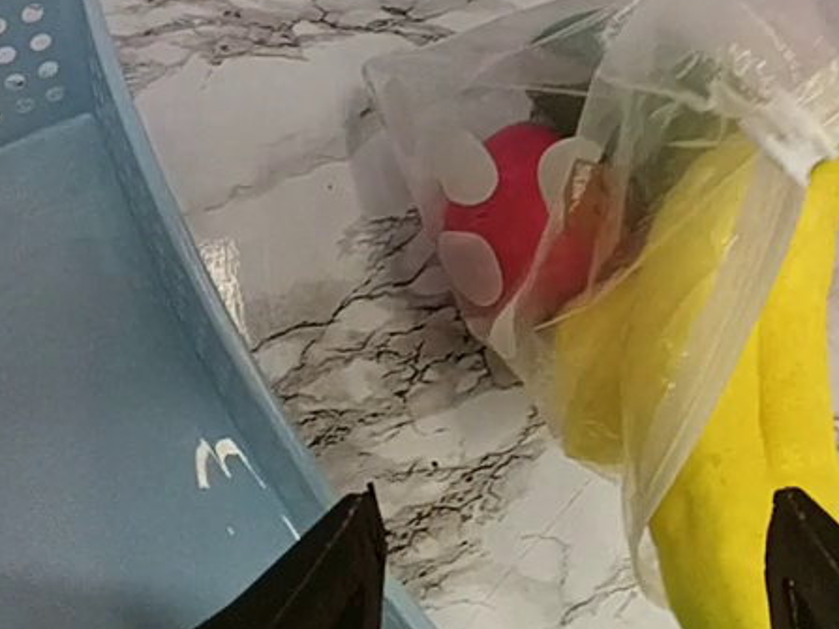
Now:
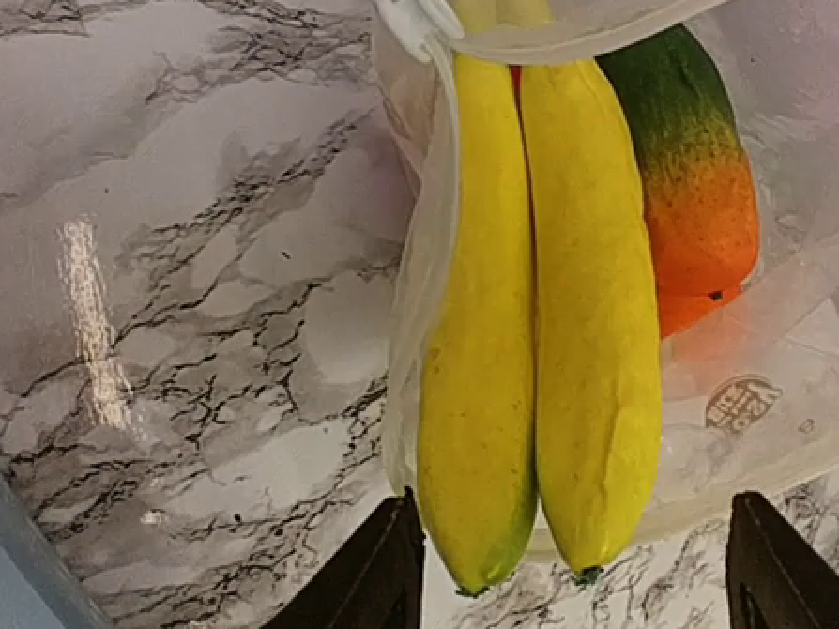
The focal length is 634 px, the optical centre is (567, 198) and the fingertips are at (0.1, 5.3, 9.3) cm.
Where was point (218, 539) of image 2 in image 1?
[416, 482]
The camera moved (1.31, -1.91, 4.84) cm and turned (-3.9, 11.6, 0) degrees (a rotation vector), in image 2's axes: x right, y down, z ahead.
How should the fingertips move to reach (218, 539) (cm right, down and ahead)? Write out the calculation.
Match in image 1: (416, 482)
Lens distortion: too large to triangulate
Depth ≈ 17.3 cm
Right of the camera ≈ -12.0 cm
Down from the camera ≈ 11.7 cm
Offset = (right, down, depth) − fingertips = (-12.0, 11.7, 17.3) − (0.1, 5.3, 9.3) = (-12.1, 6.4, 8.0) cm
If I closed now, would that point be between the fingertips? no
